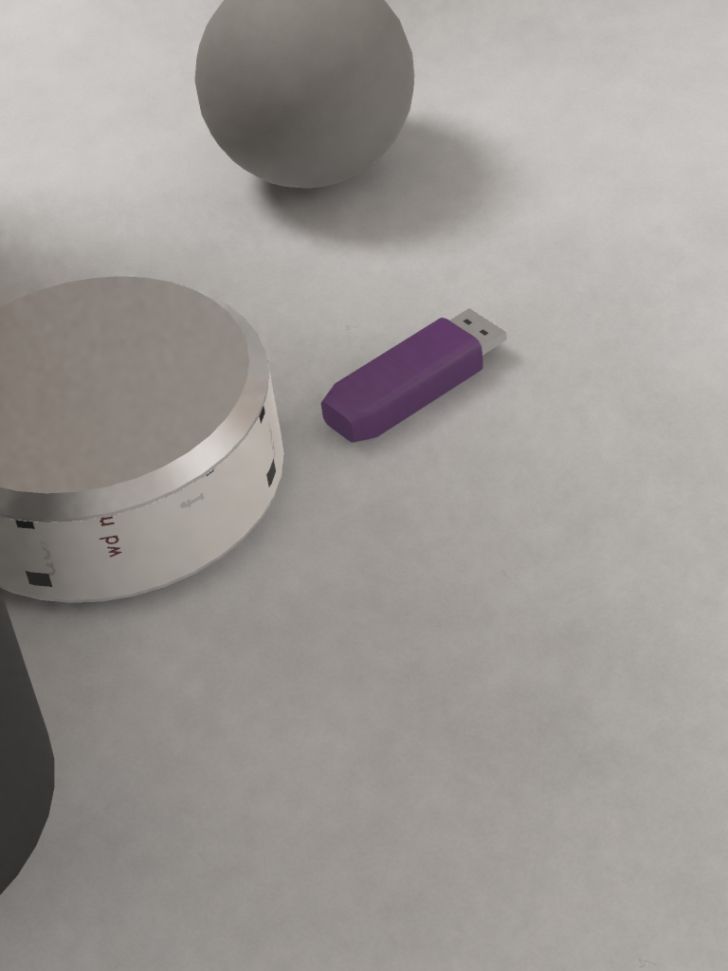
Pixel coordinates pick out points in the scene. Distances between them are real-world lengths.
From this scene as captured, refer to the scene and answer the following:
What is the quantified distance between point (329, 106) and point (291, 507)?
11.9 cm

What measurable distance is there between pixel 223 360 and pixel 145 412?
23 mm

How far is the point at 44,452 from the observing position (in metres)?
0.455

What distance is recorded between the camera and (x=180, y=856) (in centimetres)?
41.3

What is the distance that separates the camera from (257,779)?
426 millimetres

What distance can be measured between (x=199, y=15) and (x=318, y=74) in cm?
13.4

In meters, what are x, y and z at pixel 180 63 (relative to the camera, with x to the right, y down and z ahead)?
(-0.058, -0.133, 0.635)

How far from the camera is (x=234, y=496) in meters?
0.462

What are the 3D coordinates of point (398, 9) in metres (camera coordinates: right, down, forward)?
(0.011, -0.151, 0.645)

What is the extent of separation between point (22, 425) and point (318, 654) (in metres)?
0.086

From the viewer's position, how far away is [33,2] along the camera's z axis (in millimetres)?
673

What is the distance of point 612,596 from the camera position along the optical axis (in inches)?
17.81

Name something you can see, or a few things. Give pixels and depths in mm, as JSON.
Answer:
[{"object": "ball", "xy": [304, 86], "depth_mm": 535}]

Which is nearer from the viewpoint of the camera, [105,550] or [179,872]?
[179,872]

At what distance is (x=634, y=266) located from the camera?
0.537m

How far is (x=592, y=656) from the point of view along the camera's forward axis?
0.440 metres

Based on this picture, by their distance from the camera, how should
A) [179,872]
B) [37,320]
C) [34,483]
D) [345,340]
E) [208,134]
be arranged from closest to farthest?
[179,872] → [34,483] → [37,320] → [345,340] → [208,134]

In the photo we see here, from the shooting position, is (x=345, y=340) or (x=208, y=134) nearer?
(x=345, y=340)
